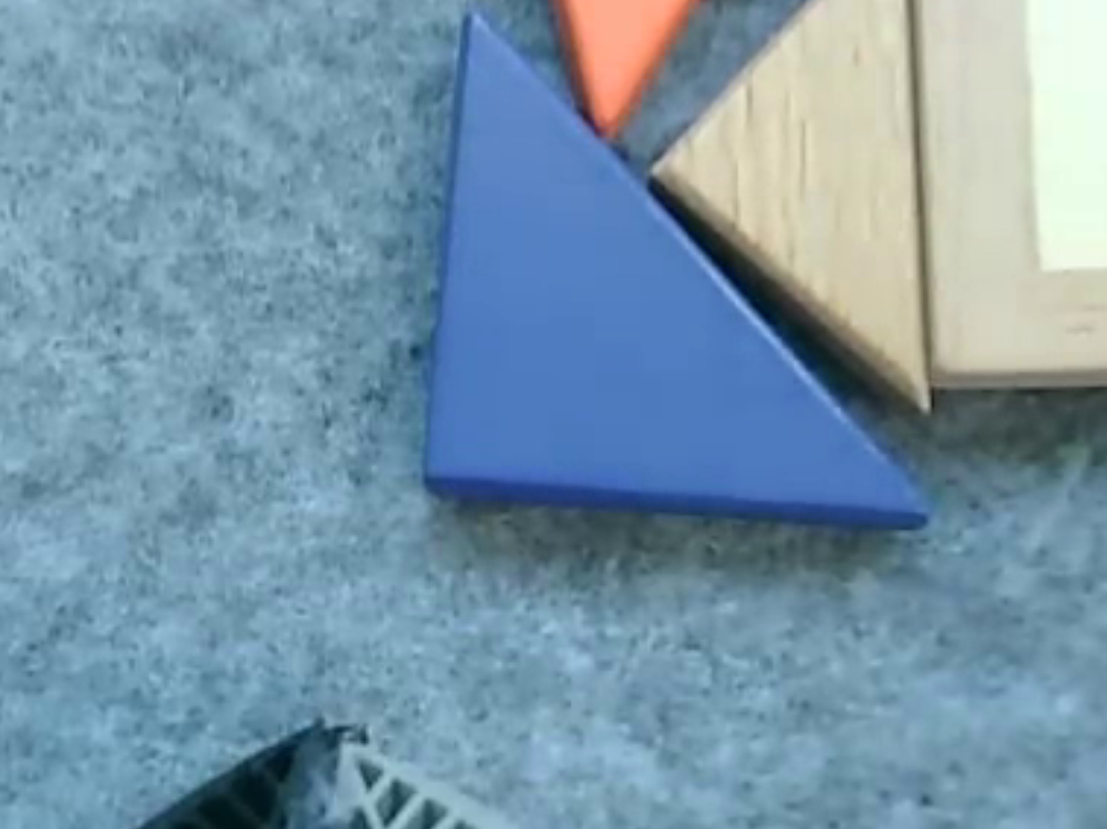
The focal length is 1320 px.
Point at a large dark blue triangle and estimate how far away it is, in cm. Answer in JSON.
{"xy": [598, 329], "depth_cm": 11.9}
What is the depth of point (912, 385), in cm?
11.9
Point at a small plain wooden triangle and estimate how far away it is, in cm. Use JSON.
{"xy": [824, 165], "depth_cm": 12.0}
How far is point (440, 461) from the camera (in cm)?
12.0
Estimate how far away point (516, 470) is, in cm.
12.0
